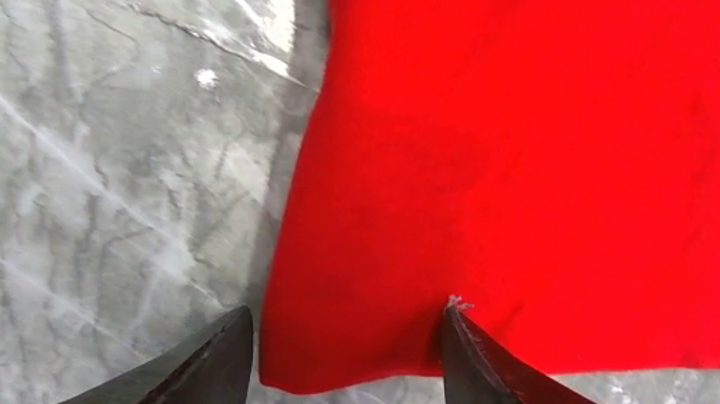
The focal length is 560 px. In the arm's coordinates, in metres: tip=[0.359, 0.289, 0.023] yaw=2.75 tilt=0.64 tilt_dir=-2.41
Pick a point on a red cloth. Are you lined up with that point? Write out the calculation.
Red cloth: pixel (557, 137)
Going straight down, the gripper lands at: (338, 314)
Error right in the picture ≈ 0.063 m
Error up in the picture ≈ 0.047 m
Picture right, in the arm's axes = (cos(yaw), sin(yaw)) = (cos(2.75), sin(2.75)) = (-0.924, 0.382)
Picture up, in the arm's axes = (-sin(yaw), cos(yaw)) = (-0.382, -0.924)
Move = error right * picture right + error up * picture up = 0.063 * (-0.924, 0.382) + 0.047 * (-0.382, -0.924) = (-0.076, -0.019) m
New position = tip + move = (0.359, 0.289) + (-0.076, -0.019) = (0.283, 0.270) m
Length of the move = sqrt((-0.076)^2 + (-0.019)^2) = 0.078 m
Lined up (within 0.02 m)? 0.078 >= 0.02, so no
